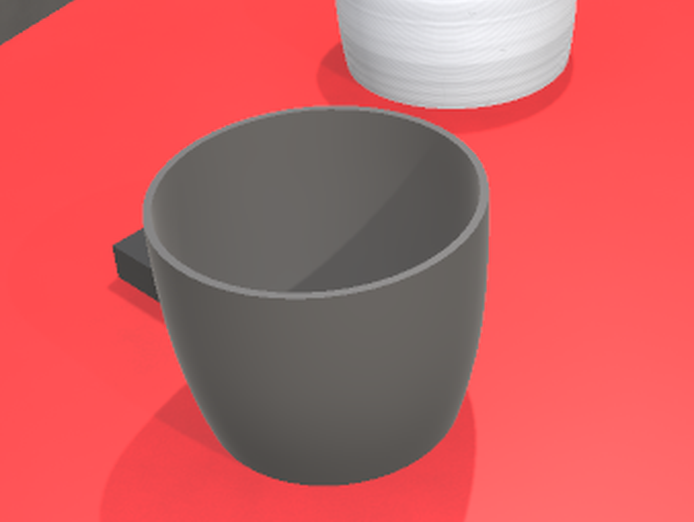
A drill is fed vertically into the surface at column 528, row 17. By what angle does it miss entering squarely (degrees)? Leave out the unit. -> 89
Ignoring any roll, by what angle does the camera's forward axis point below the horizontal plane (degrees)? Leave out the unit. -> 36
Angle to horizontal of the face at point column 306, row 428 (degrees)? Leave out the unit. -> 81
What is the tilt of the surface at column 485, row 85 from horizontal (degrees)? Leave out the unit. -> 84
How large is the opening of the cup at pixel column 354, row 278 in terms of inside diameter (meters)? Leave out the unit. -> 0.076
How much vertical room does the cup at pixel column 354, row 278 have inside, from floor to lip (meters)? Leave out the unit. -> 0.059
